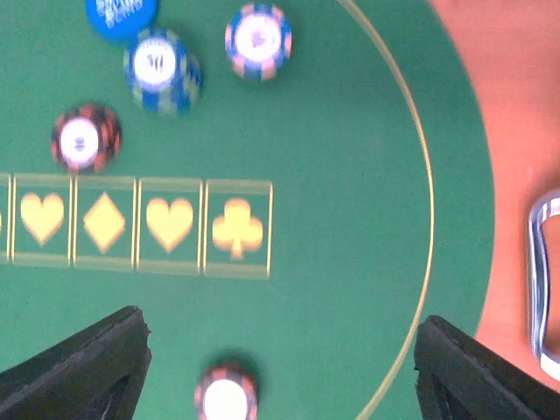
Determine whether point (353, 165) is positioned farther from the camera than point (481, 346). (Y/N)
Y.
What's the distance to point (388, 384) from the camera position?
21.1 centimetres.
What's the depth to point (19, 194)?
23.1 centimetres.
